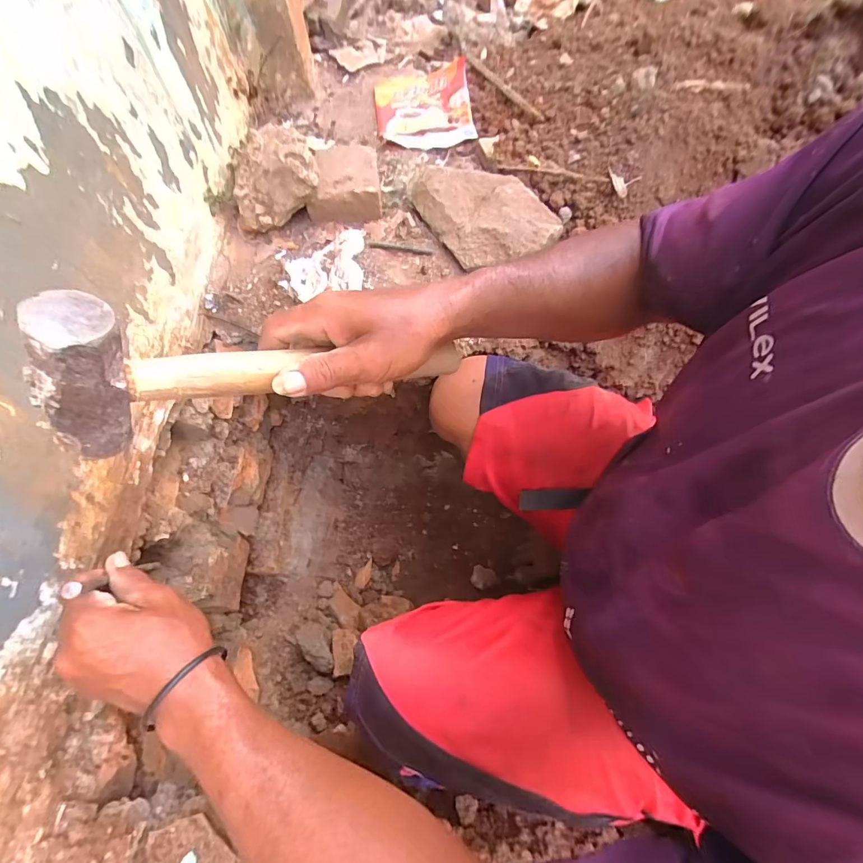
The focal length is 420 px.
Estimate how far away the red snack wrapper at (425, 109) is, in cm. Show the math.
Edge pixels: (376, 116), (470, 100)
True span ≈ 16.6 cm
Span in pixels = sqrt((470 - 376)^2 + (116 - 100)^2) = 95 px
Depth = focal length * true span / span in pixels = 420 * 16.6 / 95 = 73.4 cm
